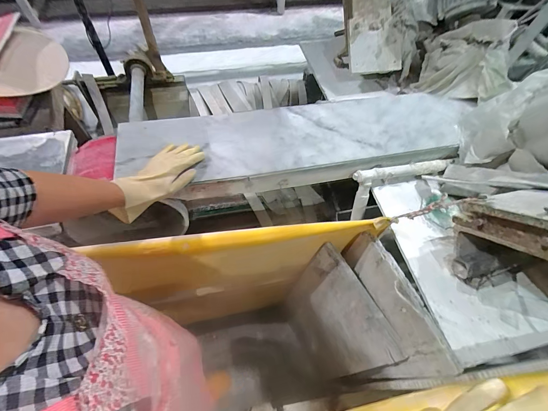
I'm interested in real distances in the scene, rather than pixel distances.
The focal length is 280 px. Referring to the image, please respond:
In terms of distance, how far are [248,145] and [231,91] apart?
56.6 cm

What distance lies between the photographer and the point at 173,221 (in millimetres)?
827

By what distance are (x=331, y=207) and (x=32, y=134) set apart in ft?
2.888

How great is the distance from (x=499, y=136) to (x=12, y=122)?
1249mm

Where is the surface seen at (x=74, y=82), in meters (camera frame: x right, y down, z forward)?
(-0.720, -0.445, 1.009)

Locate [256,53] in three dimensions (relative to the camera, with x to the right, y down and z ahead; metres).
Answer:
(-0.149, -1.291, 2.377)

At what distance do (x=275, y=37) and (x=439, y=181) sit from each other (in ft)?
7.525

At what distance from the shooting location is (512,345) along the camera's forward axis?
0.517m

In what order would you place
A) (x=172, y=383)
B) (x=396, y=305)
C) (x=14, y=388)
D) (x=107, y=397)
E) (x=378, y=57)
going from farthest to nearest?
(x=378, y=57), (x=396, y=305), (x=172, y=383), (x=107, y=397), (x=14, y=388)

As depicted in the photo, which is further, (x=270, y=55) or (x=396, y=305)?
(x=270, y=55)

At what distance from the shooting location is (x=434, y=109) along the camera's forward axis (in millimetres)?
770

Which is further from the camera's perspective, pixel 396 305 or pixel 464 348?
pixel 396 305

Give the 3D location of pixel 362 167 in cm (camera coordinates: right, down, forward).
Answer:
(21.4, -9.1, 67.8)

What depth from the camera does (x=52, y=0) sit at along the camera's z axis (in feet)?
5.692

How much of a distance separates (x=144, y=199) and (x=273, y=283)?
1.804 feet

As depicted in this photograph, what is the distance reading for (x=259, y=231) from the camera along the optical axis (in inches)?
23.33

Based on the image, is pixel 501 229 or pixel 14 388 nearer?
pixel 14 388

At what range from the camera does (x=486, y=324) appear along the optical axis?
0.536 meters

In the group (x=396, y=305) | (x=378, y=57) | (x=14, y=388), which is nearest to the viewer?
(x=14, y=388)

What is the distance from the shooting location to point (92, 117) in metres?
1.726

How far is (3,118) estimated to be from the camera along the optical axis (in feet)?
2.554

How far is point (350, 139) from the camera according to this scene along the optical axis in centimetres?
67.8

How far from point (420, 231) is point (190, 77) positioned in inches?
77.85
